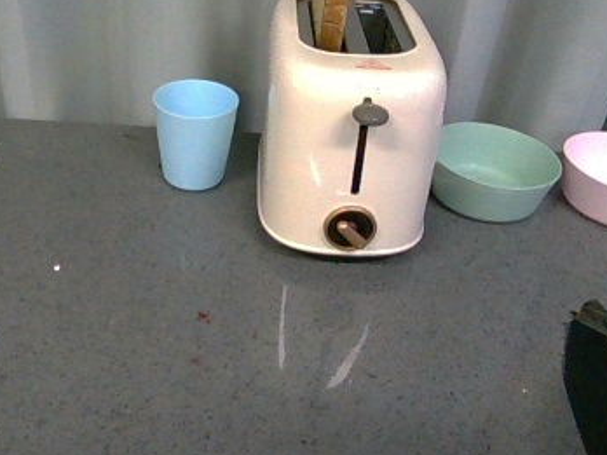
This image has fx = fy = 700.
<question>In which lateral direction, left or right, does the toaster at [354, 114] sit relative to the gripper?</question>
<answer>Right.</answer>
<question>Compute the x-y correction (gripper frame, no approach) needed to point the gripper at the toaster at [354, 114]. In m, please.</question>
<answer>0.086 metres right / 0.123 metres down.</answer>
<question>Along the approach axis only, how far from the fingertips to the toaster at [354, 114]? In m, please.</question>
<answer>0.344 metres.</answer>
